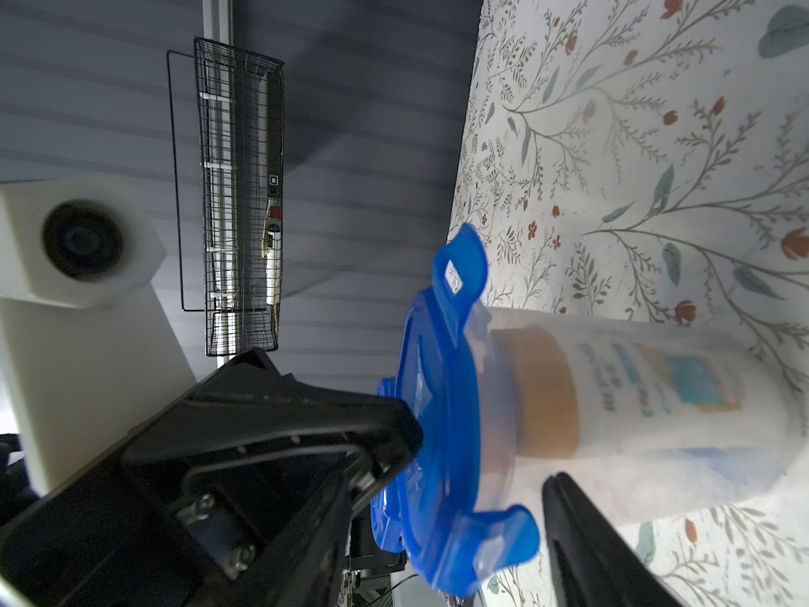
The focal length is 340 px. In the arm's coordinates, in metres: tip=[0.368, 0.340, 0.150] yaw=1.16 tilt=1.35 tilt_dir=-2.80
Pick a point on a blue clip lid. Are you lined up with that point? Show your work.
Blue clip lid: pixel (458, 542)
Where the gripper would land if lowered straight down: (609, 483)
Gap right in the picture ≈ 0.004 m
Gap up in the picture ≈ -0.010 m
Picture right, in the arm's axes = (cos(yaw), sin(yaw)) = (cos(1.16), sin(1.16)) = (0.399, 0.917)
Picture up, in the arm's axes = (-sin(yaw), cos(yaw)) = (-0.917, 0.399)
Move = gap right × picture right + gap up × picture up = 0.004 × (0.399, 0.917) + (-0.010) × (-0.917, 0.399) = (0.011, 0.000) m
Target = tip + move = (0.368, 0.340) + (0.011, 0.000) = (0.379, 0.340) m
Length of the move = √(0.011² + 0.000²) = 0.011 m
Lined up (within 0.02 m)? 0.011 < 0.02, so yes
